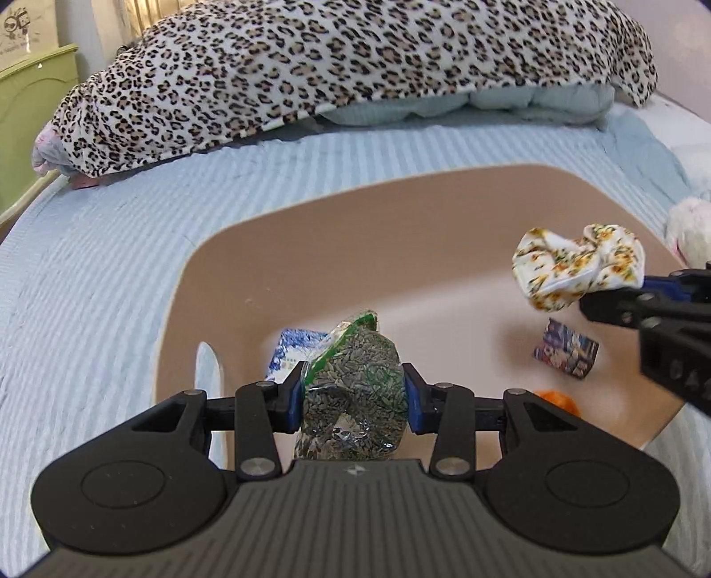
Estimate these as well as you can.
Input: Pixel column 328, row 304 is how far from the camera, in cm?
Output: 26.0 cm
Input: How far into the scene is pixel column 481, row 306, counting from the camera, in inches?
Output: 10.7 in
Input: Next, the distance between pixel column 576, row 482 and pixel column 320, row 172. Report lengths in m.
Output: 0.468 m
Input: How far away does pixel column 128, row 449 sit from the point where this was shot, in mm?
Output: 55 mm
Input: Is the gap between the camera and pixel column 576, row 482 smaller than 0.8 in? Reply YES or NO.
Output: NO
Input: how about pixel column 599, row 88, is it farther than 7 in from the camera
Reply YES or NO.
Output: YES
